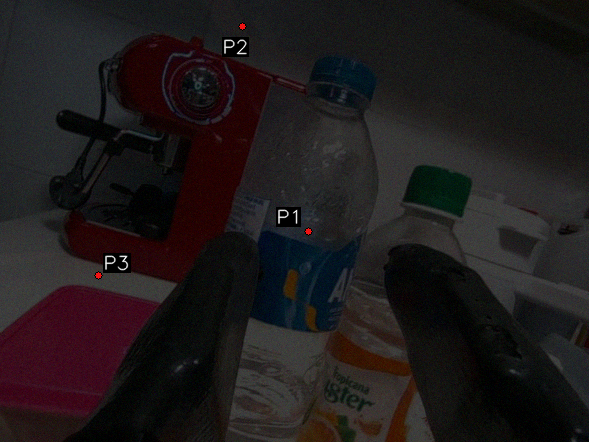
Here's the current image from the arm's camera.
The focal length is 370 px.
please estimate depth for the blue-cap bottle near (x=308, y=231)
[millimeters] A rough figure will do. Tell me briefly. Somewhere near 147 mm.
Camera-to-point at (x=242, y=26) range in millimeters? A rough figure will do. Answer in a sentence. That's 631 mm.
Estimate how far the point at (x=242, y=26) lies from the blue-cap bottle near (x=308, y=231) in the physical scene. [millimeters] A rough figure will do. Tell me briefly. Straight line: 591 mm.
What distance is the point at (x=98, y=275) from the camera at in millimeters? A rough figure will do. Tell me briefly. Around 403 mm.
